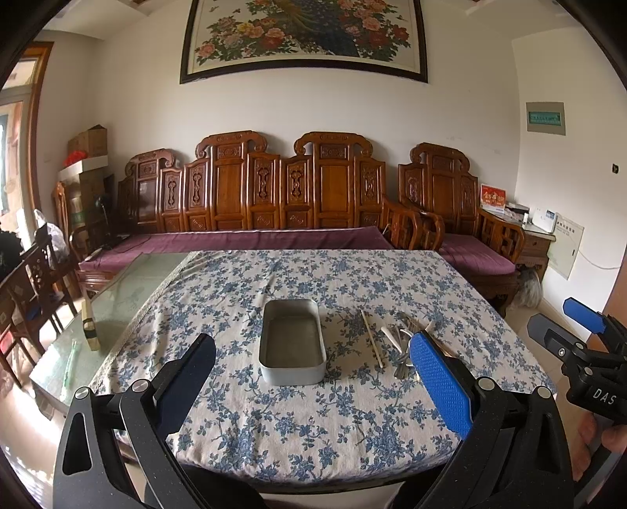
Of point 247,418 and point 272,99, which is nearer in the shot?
point 247,418

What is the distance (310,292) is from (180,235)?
121.4 centimetres

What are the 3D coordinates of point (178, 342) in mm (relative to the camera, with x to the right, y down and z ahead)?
(-313, 176, 477)

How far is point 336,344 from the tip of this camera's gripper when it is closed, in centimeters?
39.8

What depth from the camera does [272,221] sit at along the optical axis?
1.540 meters

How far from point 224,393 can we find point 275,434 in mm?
123

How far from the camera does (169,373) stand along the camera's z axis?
0.241ft

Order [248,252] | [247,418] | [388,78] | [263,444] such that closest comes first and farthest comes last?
[263,444]
[247,418]
[248,252]
[388,78]

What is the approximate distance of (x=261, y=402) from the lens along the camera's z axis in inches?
14.36

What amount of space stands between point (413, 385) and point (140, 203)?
2.014m

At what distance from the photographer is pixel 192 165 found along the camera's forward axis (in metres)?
1.434

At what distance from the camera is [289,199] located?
1510 mm

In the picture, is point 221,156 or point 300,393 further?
point 221,156

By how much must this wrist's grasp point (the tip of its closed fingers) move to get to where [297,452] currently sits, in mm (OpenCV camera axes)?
(-24, 244, 152)

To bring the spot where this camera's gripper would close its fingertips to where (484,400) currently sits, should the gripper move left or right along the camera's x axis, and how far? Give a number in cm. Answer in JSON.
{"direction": "right", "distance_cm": 5.7}

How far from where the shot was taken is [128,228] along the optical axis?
1.498 m

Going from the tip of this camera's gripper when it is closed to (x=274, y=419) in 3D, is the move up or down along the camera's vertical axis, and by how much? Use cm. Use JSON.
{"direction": "down", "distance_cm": 21.7}

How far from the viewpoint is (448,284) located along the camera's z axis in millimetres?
725

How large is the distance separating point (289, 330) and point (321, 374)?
0.161m

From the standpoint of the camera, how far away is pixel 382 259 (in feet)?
2.924

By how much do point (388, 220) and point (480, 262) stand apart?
621 millimetres

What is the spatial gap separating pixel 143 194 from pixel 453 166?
2348 millimetres

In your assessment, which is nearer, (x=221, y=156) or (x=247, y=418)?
(x=247, y=418)

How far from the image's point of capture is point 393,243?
132.3 centimetres

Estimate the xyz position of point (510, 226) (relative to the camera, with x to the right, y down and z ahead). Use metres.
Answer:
(1.260, -0.253, 1.140)

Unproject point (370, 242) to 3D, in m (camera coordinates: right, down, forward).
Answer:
(0.323, -0.136, 1.319)

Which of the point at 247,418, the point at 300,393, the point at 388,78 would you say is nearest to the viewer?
the point at 247,418
